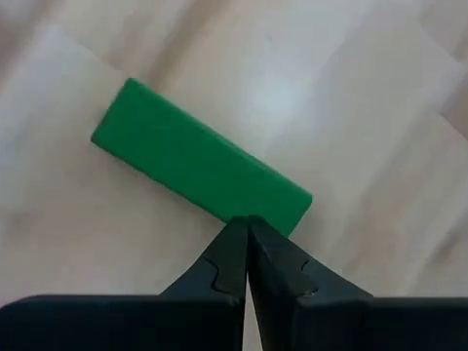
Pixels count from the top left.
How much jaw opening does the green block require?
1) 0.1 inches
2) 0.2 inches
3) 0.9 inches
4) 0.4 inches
3
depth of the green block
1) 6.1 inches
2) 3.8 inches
2
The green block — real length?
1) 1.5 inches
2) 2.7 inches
2
